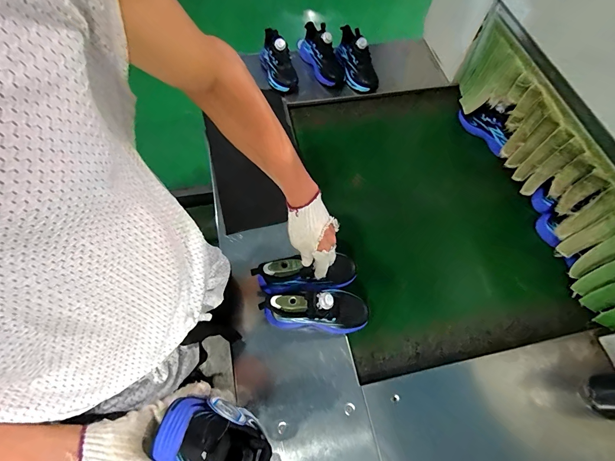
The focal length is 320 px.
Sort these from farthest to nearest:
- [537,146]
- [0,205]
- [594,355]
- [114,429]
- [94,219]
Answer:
[537,146] > [594,355] > [114,429] > [94,219] > [0,205]

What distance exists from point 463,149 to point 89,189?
95.5cm

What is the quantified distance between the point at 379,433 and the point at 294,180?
0.489 meters

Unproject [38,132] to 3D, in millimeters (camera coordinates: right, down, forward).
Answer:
(-168, -61, 201)

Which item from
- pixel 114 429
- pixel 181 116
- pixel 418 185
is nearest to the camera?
pixel 114 429

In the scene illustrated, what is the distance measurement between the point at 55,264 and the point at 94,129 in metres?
0.114

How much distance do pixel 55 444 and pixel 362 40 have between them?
1079 mm

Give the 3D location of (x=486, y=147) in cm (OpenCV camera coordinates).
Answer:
(51.6, -23.7, 92.5)

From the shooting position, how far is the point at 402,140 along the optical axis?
994mm

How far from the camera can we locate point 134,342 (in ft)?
1.205

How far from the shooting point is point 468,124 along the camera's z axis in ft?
3.086

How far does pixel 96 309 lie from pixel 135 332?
70 mm

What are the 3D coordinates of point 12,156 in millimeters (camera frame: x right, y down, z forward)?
(-173, -44, 188)

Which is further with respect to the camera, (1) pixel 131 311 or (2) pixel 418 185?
(2) pixel 418 185

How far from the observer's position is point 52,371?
1.031 feet

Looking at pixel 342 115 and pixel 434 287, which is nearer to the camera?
pixel 434 287

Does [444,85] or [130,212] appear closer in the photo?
[130,212]

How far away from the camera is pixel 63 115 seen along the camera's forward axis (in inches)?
8.50

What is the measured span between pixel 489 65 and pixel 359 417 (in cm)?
93.6

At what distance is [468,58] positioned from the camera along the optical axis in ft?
3.187

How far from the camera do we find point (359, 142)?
3.305 ft

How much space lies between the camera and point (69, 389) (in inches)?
13.18

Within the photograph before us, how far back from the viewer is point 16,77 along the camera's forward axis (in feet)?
0.596
